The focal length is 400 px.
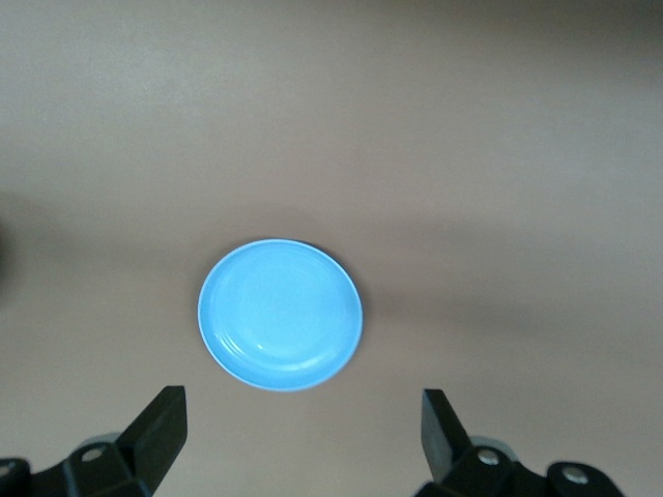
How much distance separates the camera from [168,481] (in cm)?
57.3

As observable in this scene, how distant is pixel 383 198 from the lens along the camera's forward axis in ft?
1.546

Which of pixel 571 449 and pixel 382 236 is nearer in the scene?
pixel 382 236

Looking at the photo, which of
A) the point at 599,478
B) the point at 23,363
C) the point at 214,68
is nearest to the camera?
the point at 599,478

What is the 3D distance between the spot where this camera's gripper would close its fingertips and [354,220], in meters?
0.330

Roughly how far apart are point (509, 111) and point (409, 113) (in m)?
0.112

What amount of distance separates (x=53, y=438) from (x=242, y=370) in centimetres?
30.1

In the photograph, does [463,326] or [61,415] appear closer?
[463,326]

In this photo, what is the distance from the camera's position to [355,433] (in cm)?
55.0

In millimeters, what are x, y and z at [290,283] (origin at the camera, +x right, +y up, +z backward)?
(-53, -40, -490)

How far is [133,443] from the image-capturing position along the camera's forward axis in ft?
0.369

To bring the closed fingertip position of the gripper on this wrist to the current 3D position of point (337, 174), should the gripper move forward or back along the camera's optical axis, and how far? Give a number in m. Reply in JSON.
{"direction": "forward", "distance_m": 0.301}

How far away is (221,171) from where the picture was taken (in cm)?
46.4

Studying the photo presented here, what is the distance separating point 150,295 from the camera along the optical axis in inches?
19.78

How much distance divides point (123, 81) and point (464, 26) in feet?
1.235

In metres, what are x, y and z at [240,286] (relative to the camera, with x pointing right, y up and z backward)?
(-0.114, -0.044, -0.492)

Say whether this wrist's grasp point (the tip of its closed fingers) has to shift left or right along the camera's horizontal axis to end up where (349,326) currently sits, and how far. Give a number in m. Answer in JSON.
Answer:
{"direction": "right", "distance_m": 0.030}

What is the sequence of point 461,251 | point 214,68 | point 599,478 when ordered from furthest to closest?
point 461,251 → point 214,68 → point 599,478

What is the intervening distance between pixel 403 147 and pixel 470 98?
3.55 inches

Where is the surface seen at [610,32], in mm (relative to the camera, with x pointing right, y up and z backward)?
(297, 234, -427)

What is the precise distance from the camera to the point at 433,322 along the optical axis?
510 millimetres

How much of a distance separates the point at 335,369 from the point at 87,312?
1.063ft

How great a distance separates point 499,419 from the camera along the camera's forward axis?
21.43 inches

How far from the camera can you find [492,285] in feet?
1.633

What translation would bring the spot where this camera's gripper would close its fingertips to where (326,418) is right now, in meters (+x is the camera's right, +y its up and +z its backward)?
(0.001, -0.170, -0.381)

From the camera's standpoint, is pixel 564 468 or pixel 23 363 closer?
pixel 564 468

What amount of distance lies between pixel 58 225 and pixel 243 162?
241mm
